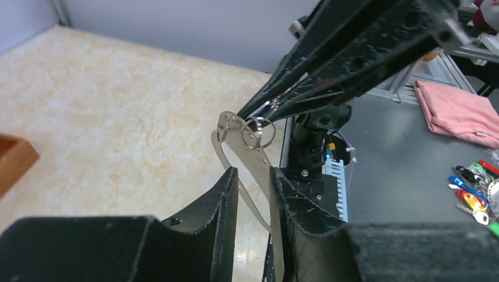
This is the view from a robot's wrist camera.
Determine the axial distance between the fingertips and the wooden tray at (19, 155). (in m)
About 0.156 metres.
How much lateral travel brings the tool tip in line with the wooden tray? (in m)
0.369 metres to the left.
